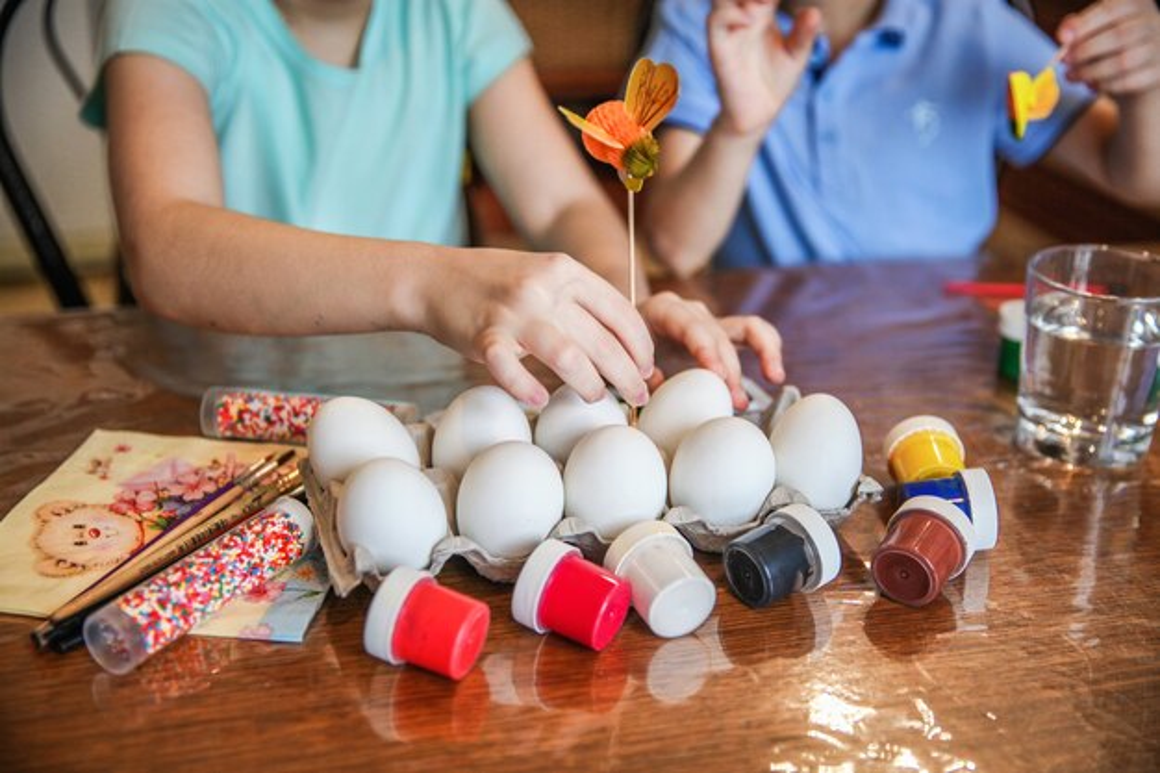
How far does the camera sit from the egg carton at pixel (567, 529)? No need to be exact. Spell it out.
seven hundred twelve millimetres
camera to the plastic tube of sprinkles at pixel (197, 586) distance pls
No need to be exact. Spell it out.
six hundred eighty-nine millimetres
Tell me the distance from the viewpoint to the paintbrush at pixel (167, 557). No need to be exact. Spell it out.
seven hundred thirteen millimetres
